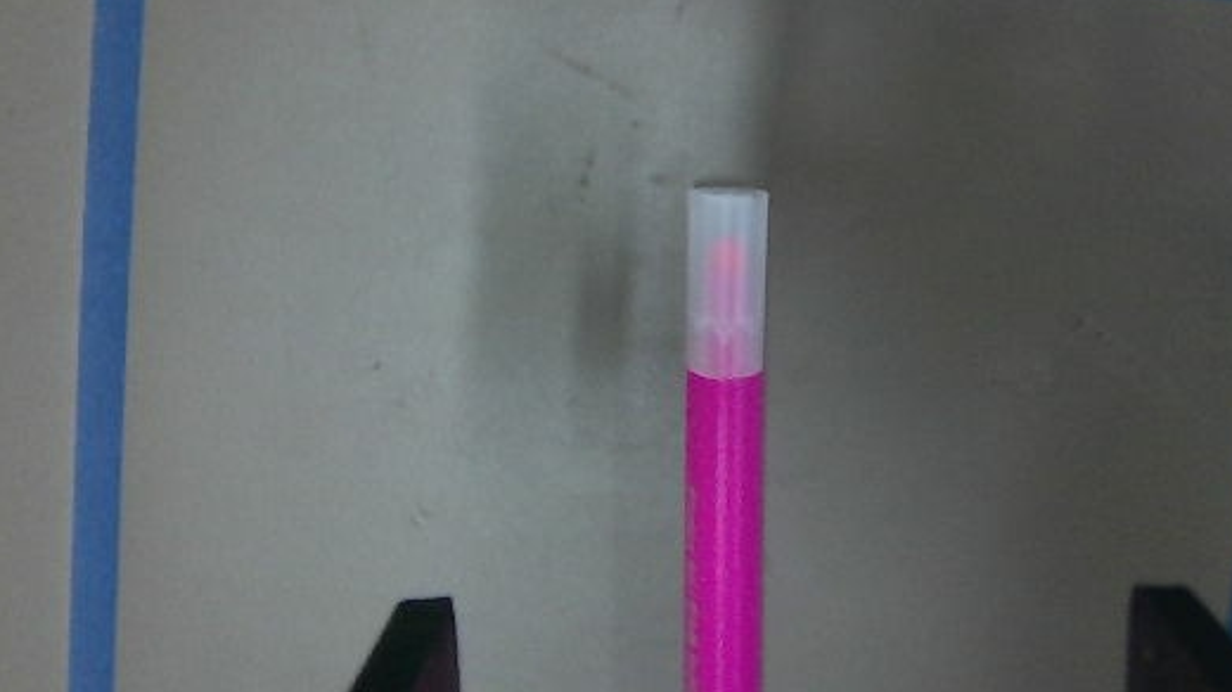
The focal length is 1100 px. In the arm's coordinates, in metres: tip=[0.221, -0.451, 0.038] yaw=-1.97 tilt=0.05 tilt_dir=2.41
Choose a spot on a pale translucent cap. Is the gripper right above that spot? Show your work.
Pale translucent cap: pixel (728, 216)
Going straight down, the gripper lands at: (770, 487)
Gap right in the picture ≈ -0.007 m
Gap up in the picture ≈ 0.052 m
Picture right, in the arm's axes = (cos(yaw), sin(yaw)) = (cos(-1.97), sin(-1.97)) = (-0.389, -0.921)
Picture up, in the arm's axes = (-sin(yaw), cos(yaw)) = (0.921, -0.389)
Move = gap right × picture right + gap up × picture up = -0.007 × (-0.389, -0.921) + 0.052 × (0.921, -0.389) = (0.051, -0.014) m
Target = tip + move = (0.221, -0.451) + (0.051, -0.014) = (0.272, -0.465) m
Distance to move = √(0.051² + (-0.014)²) = 0.053 m
Lined up (within 0.02 m)? 0.053 ≥ 0.02, so no
